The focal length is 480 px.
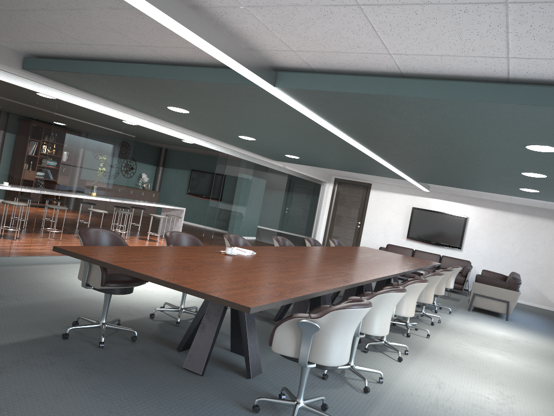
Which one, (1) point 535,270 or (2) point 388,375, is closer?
(2) point 388,375

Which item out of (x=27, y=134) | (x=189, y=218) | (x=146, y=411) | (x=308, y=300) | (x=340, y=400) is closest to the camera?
(x=146, y=411)

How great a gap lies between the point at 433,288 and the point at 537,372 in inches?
50.8

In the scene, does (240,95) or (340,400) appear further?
(240,95)

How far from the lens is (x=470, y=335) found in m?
6.14

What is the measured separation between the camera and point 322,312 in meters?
2.55

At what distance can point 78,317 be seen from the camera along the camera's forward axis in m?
3.61

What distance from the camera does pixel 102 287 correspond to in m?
3.26

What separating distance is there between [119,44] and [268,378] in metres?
2.77

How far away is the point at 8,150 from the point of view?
4.94m

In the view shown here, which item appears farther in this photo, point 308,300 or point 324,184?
point 324,184

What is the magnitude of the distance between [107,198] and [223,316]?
359 centimetres

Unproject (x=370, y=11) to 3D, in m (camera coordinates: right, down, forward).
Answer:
(0.45, -0.94, 2.29)

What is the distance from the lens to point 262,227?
10.2m

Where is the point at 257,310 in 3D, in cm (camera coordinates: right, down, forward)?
(-9, 49, 230)

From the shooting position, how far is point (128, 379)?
9.45 ft

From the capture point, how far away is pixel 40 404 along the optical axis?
239 cm

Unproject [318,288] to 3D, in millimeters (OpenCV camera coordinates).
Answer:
(274, 528, 3132)

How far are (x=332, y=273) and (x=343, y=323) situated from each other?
5.00 feet

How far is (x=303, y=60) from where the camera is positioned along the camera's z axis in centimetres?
327

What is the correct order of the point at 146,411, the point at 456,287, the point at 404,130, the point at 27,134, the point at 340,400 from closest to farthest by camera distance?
the point at 146,411
the point at 340,400
the point at 404,130
the point at 27,134
the point at 456,287

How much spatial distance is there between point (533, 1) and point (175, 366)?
286cm

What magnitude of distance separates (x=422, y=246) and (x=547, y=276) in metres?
2.75
